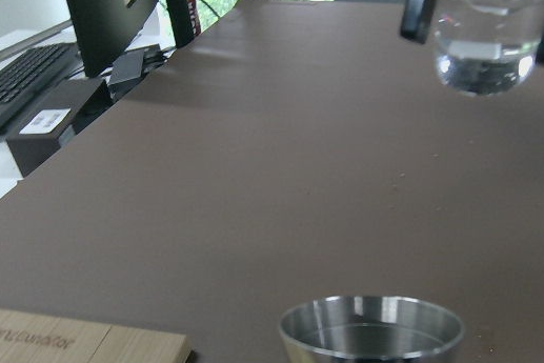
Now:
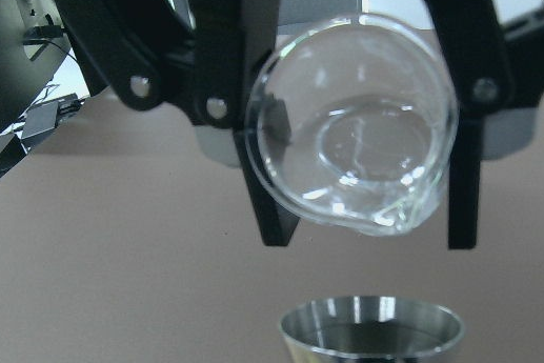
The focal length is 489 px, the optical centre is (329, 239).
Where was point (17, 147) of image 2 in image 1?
[105, 92]
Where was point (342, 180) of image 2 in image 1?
moved
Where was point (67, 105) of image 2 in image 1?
[152, 55]
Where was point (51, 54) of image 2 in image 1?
[144, 2]
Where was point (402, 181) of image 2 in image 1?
moved
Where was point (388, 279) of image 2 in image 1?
[467, 254]
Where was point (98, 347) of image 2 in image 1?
[190, 286]
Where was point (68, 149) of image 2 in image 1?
[157, 98]
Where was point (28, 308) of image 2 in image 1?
[126, 243]
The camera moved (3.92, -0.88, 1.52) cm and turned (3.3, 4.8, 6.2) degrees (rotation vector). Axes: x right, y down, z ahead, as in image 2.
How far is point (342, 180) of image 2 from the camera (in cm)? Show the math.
Same point in image 1: it moved, so can't triangulate
Estimated depth ≈ 12.1 cm
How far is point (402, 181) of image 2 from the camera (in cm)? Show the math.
Same point in image 1: it moved, so can't triangulate
Estimated depth ≈ 11.8 cm
